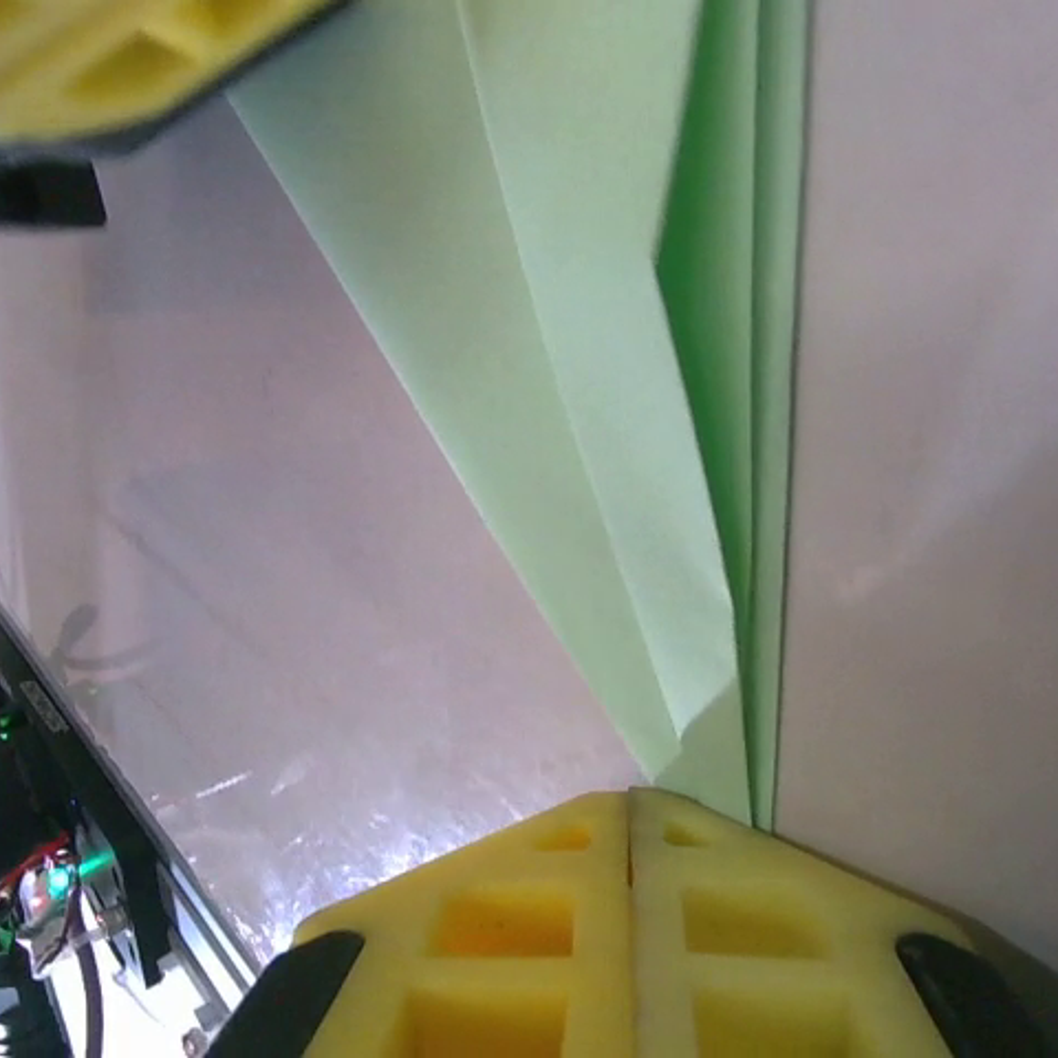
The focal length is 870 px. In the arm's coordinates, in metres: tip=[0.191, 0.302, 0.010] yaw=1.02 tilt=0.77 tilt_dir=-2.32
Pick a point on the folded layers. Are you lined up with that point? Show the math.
Folded layers: at (644, 441)
Where the gripper would land if lowered vertically: (641, 832)
Offset right in the image ≈ 0.001 m
Offset up in the image ≈ 0.045 m
Image right, in the arm's axes = (cos(yaw), sin(yaw)) = (cos(1.02), sin(1.02)) = (0.523, 0.852)
Image up, in the arm's axes = (-sin(yaw), cos(yaw)) = (-0.852, 0.523)
Move = offset right × image right + offset up × image up = 0.001 × (0.523, 0.852) + 0.045 × (-0.852, 0.523) = (-0.038, 0.024) m
New position = tip + move = (0.191, 0.302) + (-0.038, 0.024) = (0.153, 0.326) m
Length of the move = √((-0.038)² + 0.024²) = 0.045 m
Lined up (within 0.02 m)? 0.045 ≥ 0.02, so no
